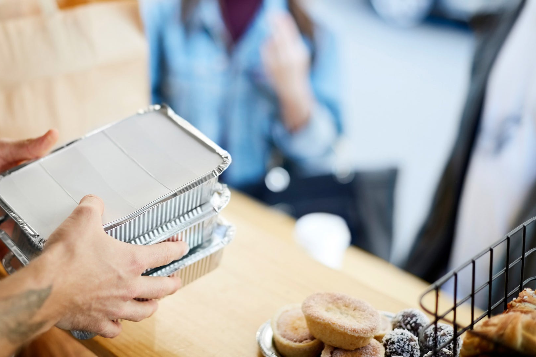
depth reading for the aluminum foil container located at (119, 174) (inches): 28.5
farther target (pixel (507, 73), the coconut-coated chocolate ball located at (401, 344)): pixel (507, 73)
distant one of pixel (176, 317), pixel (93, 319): pixel (176, 317)
